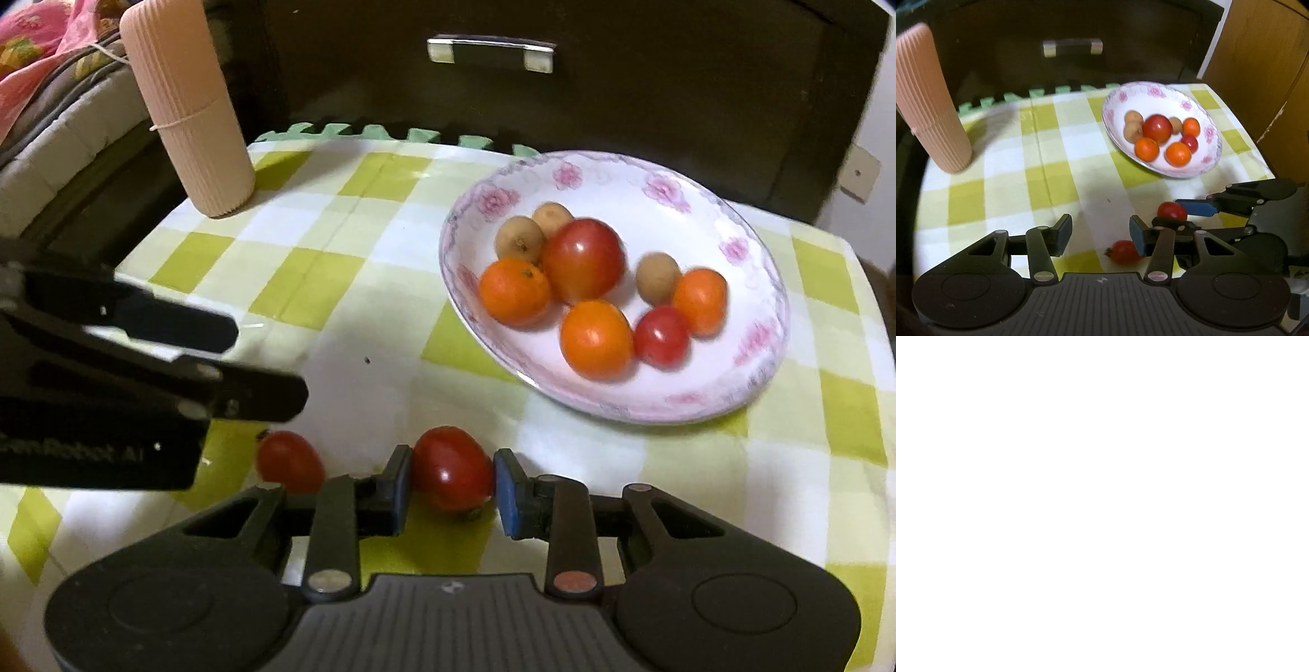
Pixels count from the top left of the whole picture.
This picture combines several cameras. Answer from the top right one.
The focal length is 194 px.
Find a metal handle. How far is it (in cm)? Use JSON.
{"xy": [1072, 48], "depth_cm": 24.4}
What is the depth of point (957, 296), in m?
0.04
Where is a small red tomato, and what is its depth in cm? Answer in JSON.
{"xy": [1170, 211], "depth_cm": 19.7}
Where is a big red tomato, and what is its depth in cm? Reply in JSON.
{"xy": [1156, 128], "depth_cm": 23.6}
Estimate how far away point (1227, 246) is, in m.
0.07
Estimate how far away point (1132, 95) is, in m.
0.29
